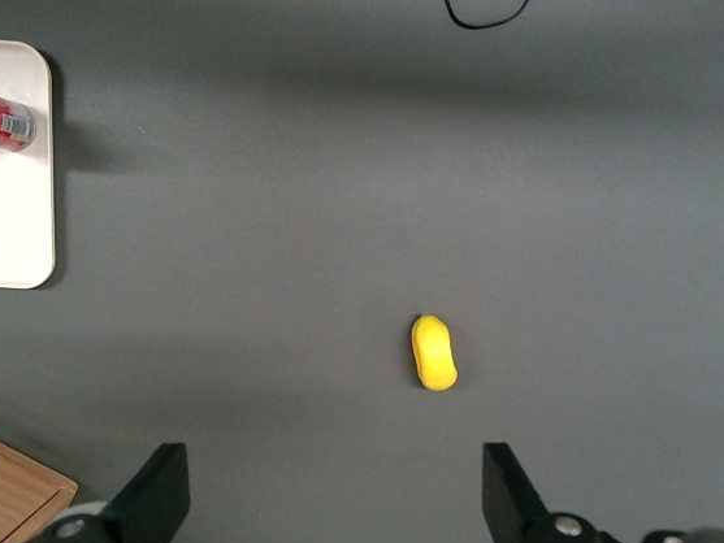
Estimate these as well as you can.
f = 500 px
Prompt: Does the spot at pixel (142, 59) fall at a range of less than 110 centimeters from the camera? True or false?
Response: True

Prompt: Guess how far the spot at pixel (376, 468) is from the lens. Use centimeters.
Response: 61 centimeters

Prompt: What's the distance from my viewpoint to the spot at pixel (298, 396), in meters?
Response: 0.60 meters

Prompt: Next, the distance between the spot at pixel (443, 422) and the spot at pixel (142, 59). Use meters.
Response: 0.54 meters

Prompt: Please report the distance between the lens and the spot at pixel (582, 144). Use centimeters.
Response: 58 centimeters

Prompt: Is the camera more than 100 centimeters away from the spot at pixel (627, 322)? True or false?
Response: False

